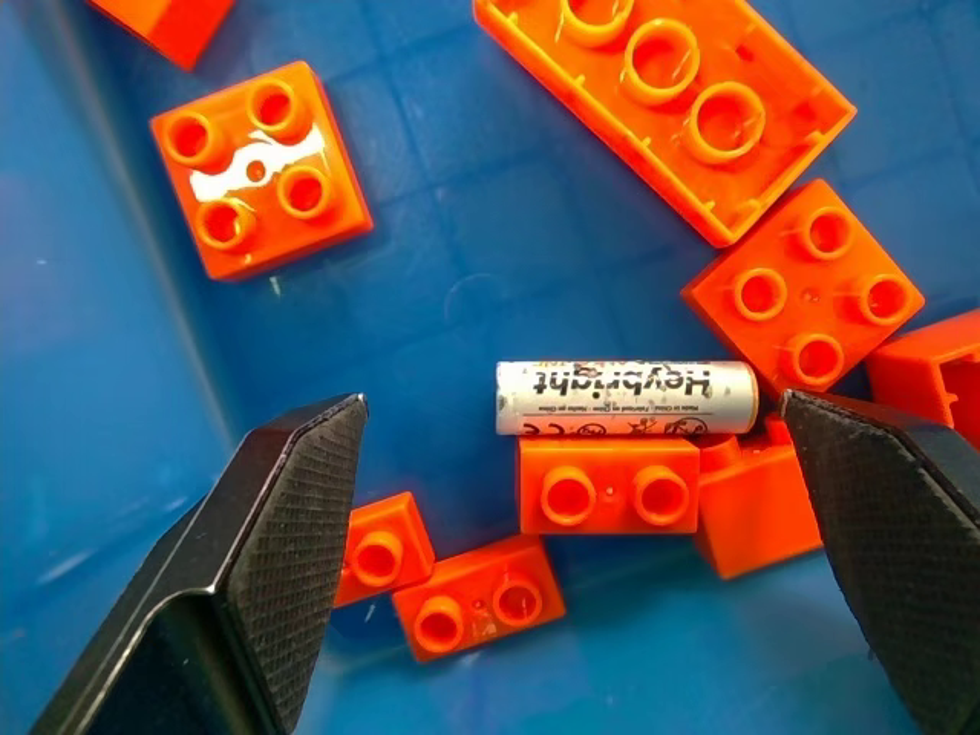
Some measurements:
What's the grasp width for the small orange brick @ <610, 487>? In meters, please. Digits only.
0.018
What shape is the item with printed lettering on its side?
A cylinder
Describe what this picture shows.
Two black gripper fingers reach over a blue surface scattered with orange toy bricks and a white battery labelled Heybright.
How far away does the small orange brick @ <610, 487> sit from the point where this was shot? In meters, please. Digits only.
0.113
What's the end-to-end length of the small orange brick @ <610, 487>? In meters, please. Digits only.
0.034
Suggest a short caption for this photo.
Battery among orange toy bricks
